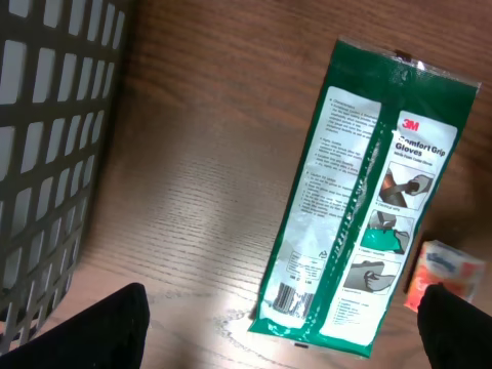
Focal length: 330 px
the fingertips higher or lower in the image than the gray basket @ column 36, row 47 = lower
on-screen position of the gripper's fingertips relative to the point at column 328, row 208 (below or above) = below
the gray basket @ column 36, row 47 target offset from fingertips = 10.9 centimeters to the left, then 6.2 centimeters up, then 8.8 centimeters forward
